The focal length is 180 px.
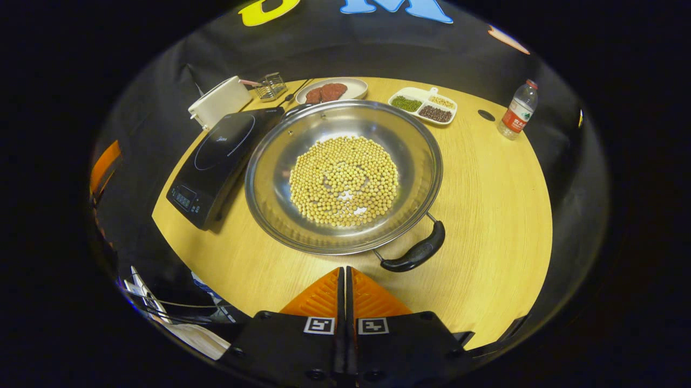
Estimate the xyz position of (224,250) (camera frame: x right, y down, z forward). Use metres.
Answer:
(-0.227, 0.111, 0.249)

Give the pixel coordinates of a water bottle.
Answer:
(517, 110)

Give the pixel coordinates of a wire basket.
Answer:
(270, 86)

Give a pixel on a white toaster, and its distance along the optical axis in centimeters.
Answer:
(218, 99), 37.5 centimeters

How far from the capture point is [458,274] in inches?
7.24

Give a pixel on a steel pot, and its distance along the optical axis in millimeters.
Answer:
(417, 144), 223 millimeters

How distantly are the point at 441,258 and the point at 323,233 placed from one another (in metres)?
0.168

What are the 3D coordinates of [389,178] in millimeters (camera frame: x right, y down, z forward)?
(63, -34, 250)

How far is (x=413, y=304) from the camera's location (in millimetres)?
178

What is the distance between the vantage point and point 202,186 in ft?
0.851

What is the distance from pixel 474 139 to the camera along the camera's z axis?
28.1 cm

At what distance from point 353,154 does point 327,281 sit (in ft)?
0.740

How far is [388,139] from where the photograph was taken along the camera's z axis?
265mm

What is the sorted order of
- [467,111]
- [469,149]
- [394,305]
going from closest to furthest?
[394,305]
[469,149]
[467,111]

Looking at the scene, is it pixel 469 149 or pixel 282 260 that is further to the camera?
pixel 469 149

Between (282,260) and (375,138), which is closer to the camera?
(282,260)

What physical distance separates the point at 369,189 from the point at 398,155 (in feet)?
0.260

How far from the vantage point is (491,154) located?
25.8 cm

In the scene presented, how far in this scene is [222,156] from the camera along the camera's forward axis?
11.49 inches

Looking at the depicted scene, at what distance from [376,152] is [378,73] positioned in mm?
462

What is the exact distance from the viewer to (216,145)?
318 millimetres

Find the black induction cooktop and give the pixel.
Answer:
(216, 156)
